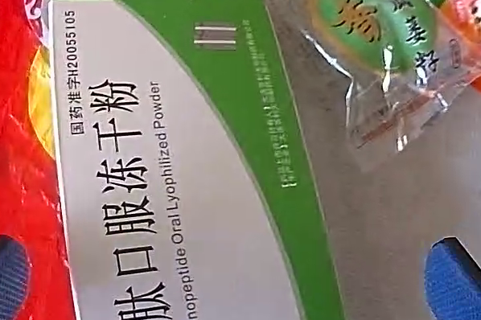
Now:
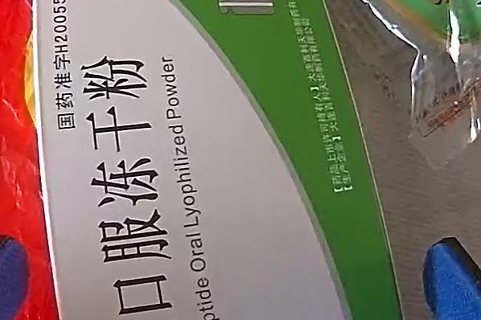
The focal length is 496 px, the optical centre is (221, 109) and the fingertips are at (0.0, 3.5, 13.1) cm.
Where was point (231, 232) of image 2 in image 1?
[203, 214]
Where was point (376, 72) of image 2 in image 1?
[321, 96]
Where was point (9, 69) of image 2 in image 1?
[14, 89]
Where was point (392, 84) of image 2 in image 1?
[333, 106]
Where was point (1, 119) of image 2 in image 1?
[8, 130]
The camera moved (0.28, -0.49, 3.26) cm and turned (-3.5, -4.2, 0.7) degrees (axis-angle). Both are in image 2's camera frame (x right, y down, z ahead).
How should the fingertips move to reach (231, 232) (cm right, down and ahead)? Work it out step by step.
Match in image 1: (203, 214)
Lens distortion: small
Without the rotation = (203, 214) rotated by (3.5, 4.2, -0.7) degrees = (240, 183)
Parallax in y = 183 - 232 = -49 px
Pixels from centre = 183 - 109 = 74 px
Depth = (focal length × move down - pixels from centre × move ahead) / parallax = (496 × (-0.49) - 74 × 3.26) / (-49) = (-243.04 - 241.24) / (-49) = -484.28 / (-49) = 9.9 cm
Right of the camera = (x - centre x) × depth / focal length = (231 - 221) × 9.9 / 496 = 0.2 cm
Down from the camera = (y - centre y) × depth / focal length = (232 - 109) × 9.9 / 496 = 2.5 cm
From the fingertips = (right, down, depth) - fingertips = (0.2, 2.5, 9.9) - (0.0, 3.5, 13.1) = (0.2, -1.0, -3.2) cm
Would the fingertips close on that exact spot? maybe
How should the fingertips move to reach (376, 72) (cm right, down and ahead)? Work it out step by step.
Match in image 1: (321, 96)
Lens distortion: too large to triangulate
Depth ≈ 13.8 cm
Right of the camera ≈ 4.5 cm
Down from the camera ≈ -1.1 cm
From the fingertips = (right, down, depth) - fingertips = (4.5, -1.1, 13.8) - (0.0, 3.5, 13.1) = (4.5, -4.6, 0.7) cm
Would the fingertips close on that exact spot? no
